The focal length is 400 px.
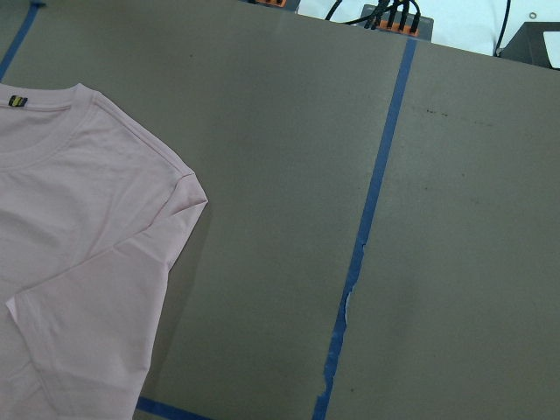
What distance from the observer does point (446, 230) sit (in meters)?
0.364

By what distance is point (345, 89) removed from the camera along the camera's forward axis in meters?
0.406

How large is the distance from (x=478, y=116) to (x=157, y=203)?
0.318m

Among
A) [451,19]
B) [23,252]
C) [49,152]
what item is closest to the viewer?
[23,252]

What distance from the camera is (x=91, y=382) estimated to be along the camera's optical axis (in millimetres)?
332

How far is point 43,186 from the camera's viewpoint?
15.14 inches

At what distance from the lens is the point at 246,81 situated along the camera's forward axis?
1.350 ft

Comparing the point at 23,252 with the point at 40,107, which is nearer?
the point at 23,252

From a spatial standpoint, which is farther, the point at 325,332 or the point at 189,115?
the point at 189,115

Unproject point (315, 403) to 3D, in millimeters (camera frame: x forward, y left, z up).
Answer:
(327, -28, -158)

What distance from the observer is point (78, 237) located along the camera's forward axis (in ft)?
1.213

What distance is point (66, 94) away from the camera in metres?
0.412

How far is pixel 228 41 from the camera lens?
0.425 metres

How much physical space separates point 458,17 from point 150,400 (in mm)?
575

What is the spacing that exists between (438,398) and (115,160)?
35.5 centimetres

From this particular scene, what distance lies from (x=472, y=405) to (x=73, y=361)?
0.329 metres

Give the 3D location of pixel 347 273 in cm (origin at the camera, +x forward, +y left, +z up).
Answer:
(35.5, -5.9, -5.7)

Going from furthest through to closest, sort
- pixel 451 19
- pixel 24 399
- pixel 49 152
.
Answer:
pixel 451 19
pixel 49 152
pixel 24 399

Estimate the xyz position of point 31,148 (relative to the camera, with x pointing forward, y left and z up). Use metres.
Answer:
(0.396, 0.245, 0.059)

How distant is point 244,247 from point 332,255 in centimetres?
8.0

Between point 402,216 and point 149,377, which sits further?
point 402,216

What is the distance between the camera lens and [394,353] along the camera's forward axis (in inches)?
13.24

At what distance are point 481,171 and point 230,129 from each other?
0.793 ft
